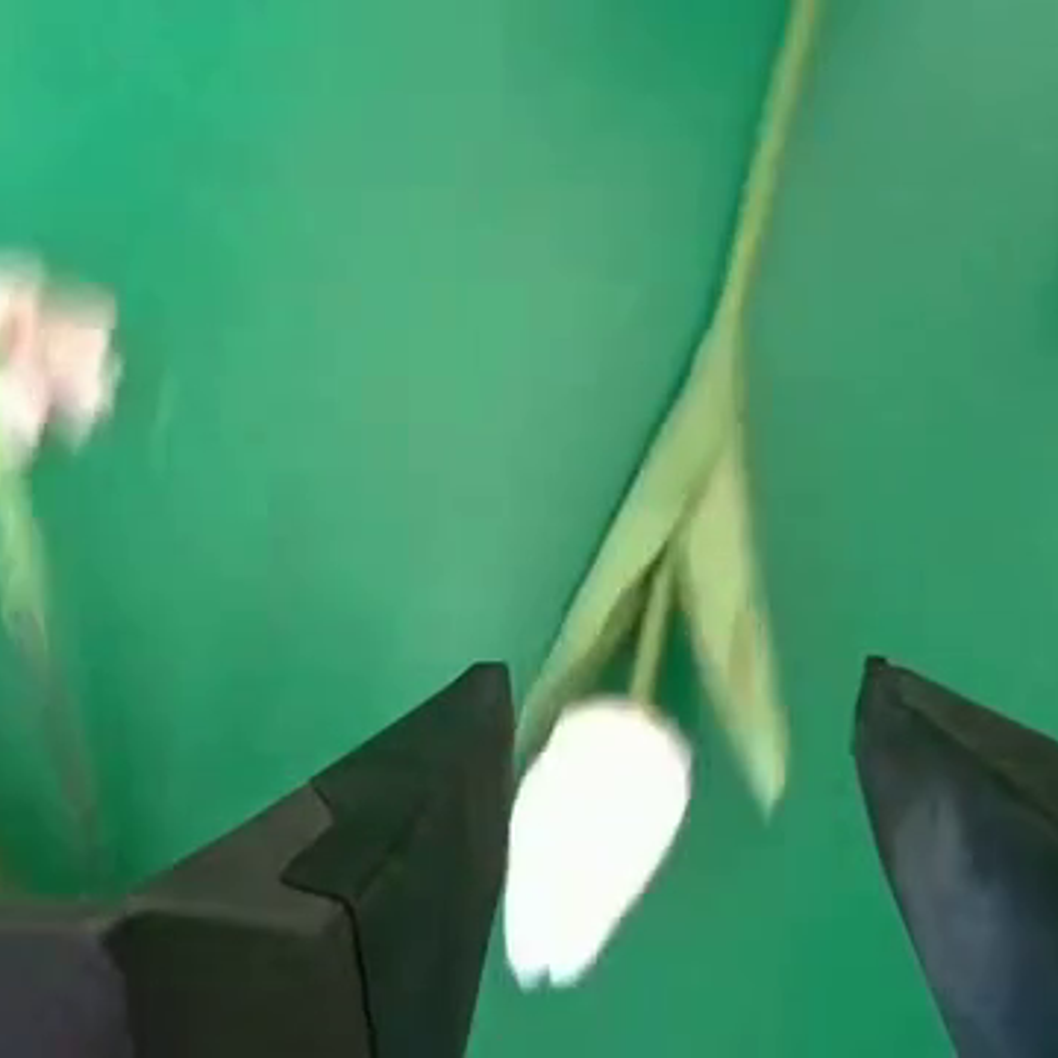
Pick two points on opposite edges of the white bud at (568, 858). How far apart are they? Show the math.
Real span ≈ 5.2 cm
Endpoints: (506, 960), (657, 715)
Span in pixels = sqrt((657 - 506)^2 + (960 - 715)^2) = 288 px
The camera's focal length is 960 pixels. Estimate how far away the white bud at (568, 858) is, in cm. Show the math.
Depth = focal length * real span / span in pixels = 960 * 5.2 / 288 = 17.3 cm
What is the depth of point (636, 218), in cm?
22.0
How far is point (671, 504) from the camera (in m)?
0.196
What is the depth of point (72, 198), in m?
0.186
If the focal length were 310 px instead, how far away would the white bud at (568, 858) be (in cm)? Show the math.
Depth = focal length * real span / span in pixels = 310 * 5.2 / 288 = 5.6 cm
